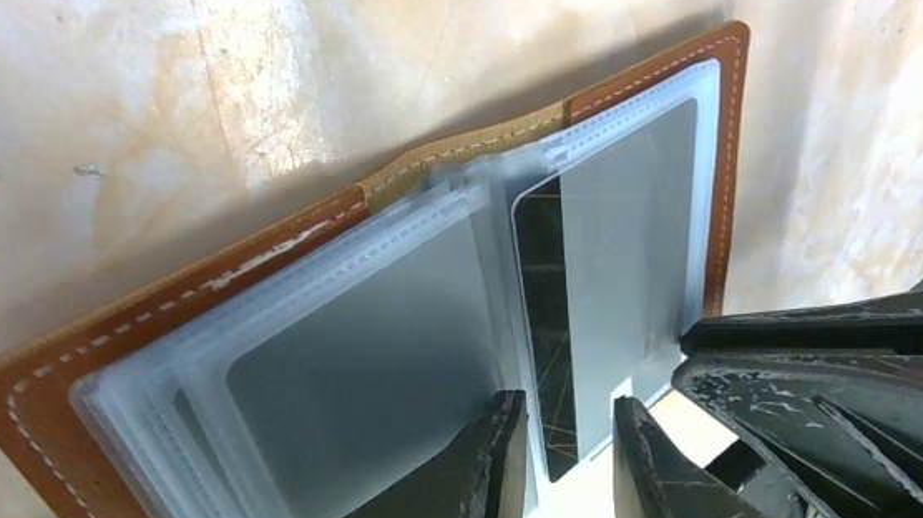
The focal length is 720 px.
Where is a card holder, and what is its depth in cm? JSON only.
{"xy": [236, 400], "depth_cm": 10.5}
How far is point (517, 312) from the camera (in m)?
0.141
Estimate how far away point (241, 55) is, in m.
0.098
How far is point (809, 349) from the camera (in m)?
0.183
